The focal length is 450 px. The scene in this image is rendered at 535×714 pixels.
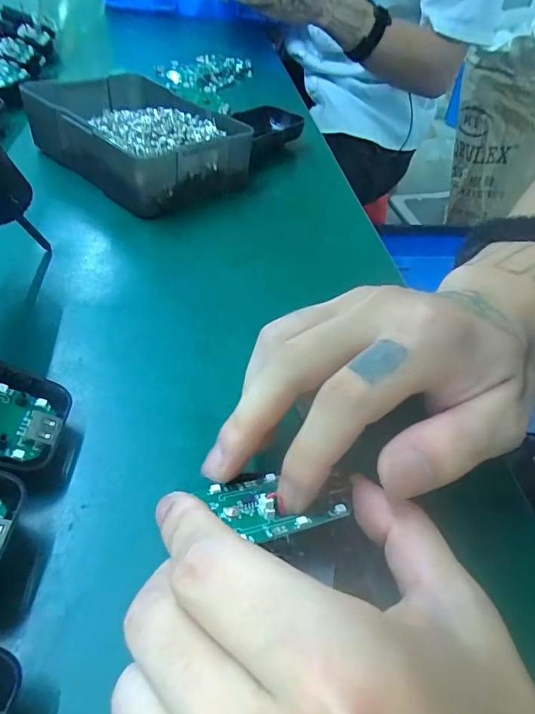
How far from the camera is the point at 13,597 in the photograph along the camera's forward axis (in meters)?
0.156

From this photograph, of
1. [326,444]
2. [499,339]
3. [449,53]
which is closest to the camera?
[326,444]

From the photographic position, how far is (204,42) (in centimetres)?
82.2

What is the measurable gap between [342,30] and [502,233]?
63.0cm

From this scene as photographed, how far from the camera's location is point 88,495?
179 mm

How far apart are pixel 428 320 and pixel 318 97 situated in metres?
0.884

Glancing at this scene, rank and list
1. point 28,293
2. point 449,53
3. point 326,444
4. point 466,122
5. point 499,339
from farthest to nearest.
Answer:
point 466,122 > point 449,53 > point 28,293 > point 499,339 > point 326,444

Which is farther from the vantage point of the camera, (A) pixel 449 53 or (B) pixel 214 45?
(B) pixel 214 45

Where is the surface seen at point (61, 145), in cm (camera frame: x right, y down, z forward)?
(-16.4, -16.7, 35.6)

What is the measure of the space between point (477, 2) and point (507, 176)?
2.013 feet

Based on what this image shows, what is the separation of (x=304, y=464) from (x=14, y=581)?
0.112m

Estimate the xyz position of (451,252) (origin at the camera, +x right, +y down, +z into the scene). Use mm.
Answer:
(403, -228, 975)

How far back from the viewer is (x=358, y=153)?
87.2 centimetres

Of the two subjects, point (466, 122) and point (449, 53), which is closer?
point (449, 53)

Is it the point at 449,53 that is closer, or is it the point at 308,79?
the point at 449,53

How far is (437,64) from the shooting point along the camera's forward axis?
751mm

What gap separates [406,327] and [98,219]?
0.850 ft

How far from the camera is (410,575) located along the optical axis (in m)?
0.133

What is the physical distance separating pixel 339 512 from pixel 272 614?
0.230ft

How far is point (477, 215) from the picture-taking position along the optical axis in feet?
4.343

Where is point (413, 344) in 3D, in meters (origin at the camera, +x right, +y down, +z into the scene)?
(0.049, -0.004, 0.150)

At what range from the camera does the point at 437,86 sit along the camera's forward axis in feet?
2.598

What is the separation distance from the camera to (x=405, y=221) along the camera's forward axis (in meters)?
1.656
